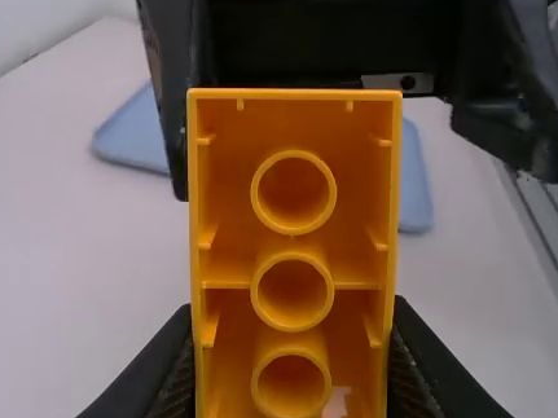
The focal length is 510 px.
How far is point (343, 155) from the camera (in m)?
0.084
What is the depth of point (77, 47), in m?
0.770
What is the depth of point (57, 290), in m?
0.376
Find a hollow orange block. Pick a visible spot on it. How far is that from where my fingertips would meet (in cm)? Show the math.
Where the fingertips would meet: pixel (292, 328), depth: about 9.5 cm
Hollow orange block: pixel (294, 168), depth: about 8.4 cm
Ahead = object depth - fingertip depth = 8.4 - 9.5 = -1.1 cm
Right of the fingertips: about 0.0 cm
Down from the fingertips: about -3.0 cm
Total distance = sqrt(ahead^2 + right^2 + down^2) = sqrt((-1.1)^2 + 0.0^2 + (-3.0)^2) = 3.2 cm
